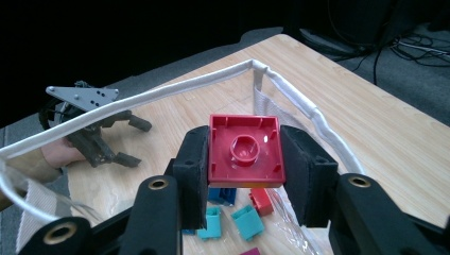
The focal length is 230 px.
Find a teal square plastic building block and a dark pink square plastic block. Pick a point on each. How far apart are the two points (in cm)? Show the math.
Teal square plastic building block: pixel (245, 217), depth ≈ 29.8 cm
Dark pink square plastic block: pixel (245, 166), depth ≈ 9.6 cm
Gap across the image ≈ 10.2 cm
Depth gap = 29.8 − 9.6 = 20.2 cm
Straight-line distance = √(gap across the image² + depth gap²) = √(10.2² + 20.2²) = 22.6 cm
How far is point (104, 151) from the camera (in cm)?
35.7
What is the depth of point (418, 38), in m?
1.63
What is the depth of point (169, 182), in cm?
6.9
